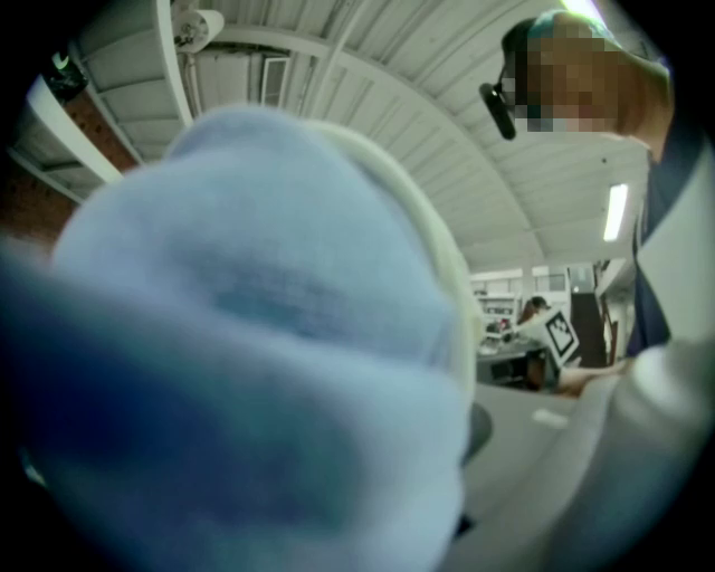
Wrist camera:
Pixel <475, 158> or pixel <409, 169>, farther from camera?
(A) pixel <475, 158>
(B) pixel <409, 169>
(B)
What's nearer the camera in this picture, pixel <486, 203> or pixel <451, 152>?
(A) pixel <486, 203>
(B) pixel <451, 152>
(B)
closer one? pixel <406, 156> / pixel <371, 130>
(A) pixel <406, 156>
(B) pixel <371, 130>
(B)
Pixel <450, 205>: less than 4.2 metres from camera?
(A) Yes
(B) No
(A)
